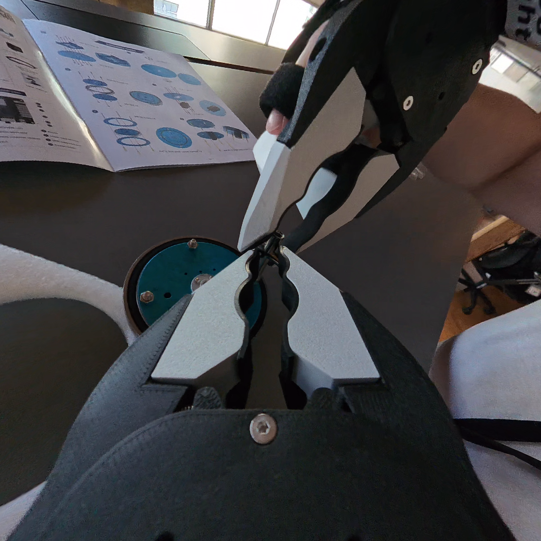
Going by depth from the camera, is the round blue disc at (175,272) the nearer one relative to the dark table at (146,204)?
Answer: Yes.
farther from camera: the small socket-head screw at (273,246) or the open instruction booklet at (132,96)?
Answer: open instruction booklet
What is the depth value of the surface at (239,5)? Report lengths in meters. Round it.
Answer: 3.21
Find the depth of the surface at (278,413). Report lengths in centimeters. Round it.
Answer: 5
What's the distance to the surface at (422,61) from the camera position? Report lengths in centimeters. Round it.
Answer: 10
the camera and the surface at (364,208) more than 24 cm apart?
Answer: No.
